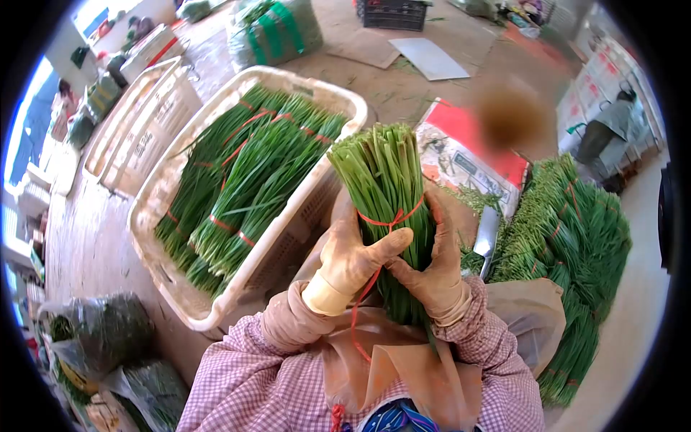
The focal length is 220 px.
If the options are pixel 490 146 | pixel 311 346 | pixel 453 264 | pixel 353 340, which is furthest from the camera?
pixel 490 146

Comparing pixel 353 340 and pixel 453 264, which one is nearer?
pixel 453 264

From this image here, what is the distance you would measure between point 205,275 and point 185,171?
356 mm

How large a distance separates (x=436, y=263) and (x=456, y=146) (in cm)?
80.4

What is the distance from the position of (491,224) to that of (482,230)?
0.058 metres

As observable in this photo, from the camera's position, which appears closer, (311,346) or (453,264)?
(453,264)

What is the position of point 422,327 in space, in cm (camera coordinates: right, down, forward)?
(12.4, 16.3, 28.5)

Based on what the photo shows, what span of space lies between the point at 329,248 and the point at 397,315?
0.504 ft

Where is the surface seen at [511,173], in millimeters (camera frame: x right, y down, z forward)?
(787, -203, 767)

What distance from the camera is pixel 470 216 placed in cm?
74.9

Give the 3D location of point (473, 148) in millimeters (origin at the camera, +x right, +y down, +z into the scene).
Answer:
(607, -318, 832)

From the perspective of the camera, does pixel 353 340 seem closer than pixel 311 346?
Yes

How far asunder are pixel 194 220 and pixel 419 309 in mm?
613

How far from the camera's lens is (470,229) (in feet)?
2.398

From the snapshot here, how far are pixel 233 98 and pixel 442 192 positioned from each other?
83.1 cm

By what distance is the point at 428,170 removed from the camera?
80.4 cm

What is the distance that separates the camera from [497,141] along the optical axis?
32.65 inches

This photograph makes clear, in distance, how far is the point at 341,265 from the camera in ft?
0.744

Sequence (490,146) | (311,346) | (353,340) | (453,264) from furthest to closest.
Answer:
(490,146)
(311,346)
(353,340)
(453,264)

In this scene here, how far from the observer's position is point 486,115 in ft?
2.920

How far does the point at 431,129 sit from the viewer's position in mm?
853

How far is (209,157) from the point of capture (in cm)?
57.4

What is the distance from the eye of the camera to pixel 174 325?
0.705 meters
